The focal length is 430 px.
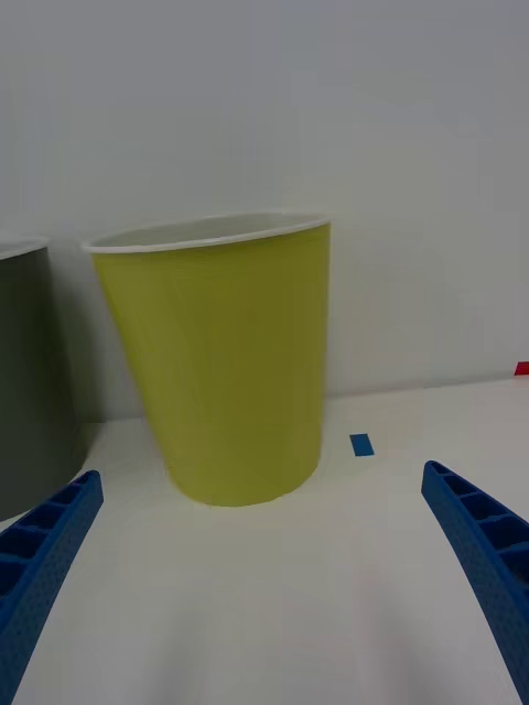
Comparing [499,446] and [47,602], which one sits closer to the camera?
[47,602]

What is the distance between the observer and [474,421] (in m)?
0.466

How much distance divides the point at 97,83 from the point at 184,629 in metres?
0.461

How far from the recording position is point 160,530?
14.25 inches

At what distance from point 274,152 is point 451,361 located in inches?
12.91

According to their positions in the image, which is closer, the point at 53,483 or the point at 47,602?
the point at 47,602

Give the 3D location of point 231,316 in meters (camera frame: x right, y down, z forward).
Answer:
(-0.022, -0.026, 0.303)

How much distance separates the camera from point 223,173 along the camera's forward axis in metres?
0.436

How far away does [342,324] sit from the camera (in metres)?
0.513

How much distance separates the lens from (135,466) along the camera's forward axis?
45.1 centimetres

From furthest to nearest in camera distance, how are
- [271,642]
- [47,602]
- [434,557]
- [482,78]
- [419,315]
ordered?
[419,315] > [482,78] > [434,557] > [271,642] > [47,602]

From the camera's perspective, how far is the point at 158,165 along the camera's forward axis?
43.0cm

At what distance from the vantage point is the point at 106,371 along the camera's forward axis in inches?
20.60

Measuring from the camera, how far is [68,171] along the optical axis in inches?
16.86

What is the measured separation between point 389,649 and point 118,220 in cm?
43.5

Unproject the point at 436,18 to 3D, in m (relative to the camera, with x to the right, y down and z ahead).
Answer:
(0.159, -0.307, 0.391)

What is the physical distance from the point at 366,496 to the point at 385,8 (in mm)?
437

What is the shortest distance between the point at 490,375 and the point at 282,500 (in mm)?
339

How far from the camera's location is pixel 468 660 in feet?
0.803

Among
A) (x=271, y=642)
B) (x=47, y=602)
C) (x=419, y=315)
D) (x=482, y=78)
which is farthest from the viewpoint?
(x=419, y=315)

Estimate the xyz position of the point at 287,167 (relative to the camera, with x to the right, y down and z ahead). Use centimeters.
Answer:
(2.4, -18.8, 43.7)

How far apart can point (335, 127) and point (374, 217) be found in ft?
0.324

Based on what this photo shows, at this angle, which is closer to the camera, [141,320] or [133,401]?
[141,320]
